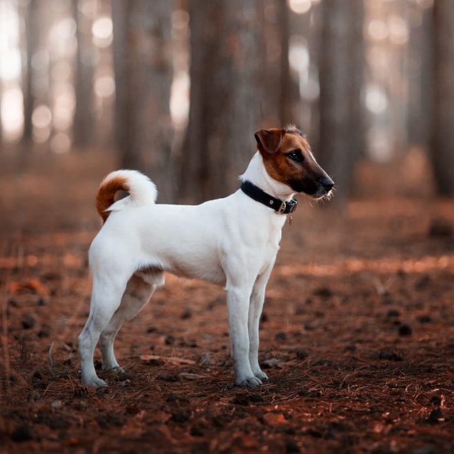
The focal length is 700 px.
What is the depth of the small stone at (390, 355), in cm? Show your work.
Edge pixels: (378, 354), (403, 357)
True size ≈ 19.0 cm
Size in the image = sqrt((403 - 378)^2 + (357 - 354)^2) = 25 px
Distance from the camera = focal length * true size / size in the image = 700 * 19.0 / 25 = 532.0 cm
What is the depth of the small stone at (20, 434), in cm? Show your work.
Edge pixels: (10, 435), (33, 435)
True size ≈ 11.4 cm
Size in the image = 33 - 10 = 23 px
Distance from the camera = focal length * true size / size in the image = 700 * 11.4 / 23 = 347.0 cm
